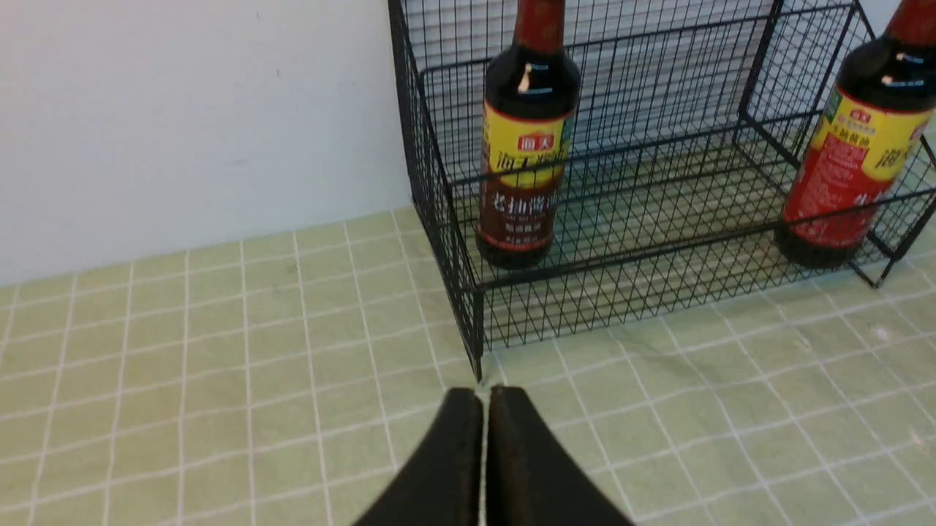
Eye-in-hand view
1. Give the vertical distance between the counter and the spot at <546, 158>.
It's 164 millimeters up.
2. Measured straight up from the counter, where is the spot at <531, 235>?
It's 90 millimeters up.
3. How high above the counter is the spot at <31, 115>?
It's 163 millimeters up.
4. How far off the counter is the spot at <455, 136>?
Its height is 82 millimeters.
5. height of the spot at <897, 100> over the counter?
Its height is 205 millimeters.
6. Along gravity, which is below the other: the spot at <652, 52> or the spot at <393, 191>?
It's the spot at <393, 191>.
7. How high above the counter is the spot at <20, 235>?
Its height is 53 millimeters.
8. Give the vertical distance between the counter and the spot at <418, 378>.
It's 0 millimeters up.
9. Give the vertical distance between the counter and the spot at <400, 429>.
It's 0 millimeters up.
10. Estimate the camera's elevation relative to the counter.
The camera is at 435 millimeters.
